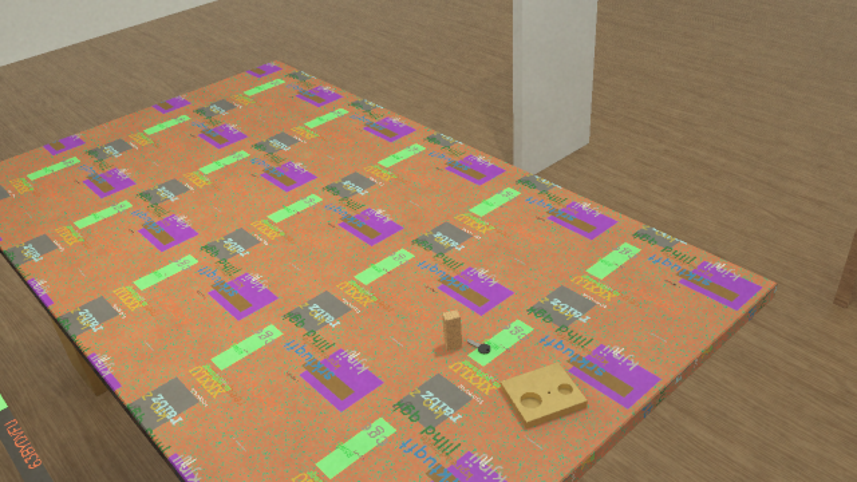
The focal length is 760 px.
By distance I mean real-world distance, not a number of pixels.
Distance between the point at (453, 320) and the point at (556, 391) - 16.8 centimetres
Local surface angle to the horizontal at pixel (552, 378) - 1 degree
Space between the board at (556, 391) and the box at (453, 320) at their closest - 9.4 centimetres
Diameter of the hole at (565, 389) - 2.0 centimetres
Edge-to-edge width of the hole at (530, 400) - 2.8 centimetres
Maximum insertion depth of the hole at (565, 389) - 0.9 centimetres
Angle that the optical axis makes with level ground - 35 degrees
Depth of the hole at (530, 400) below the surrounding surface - 1.0 centimetres
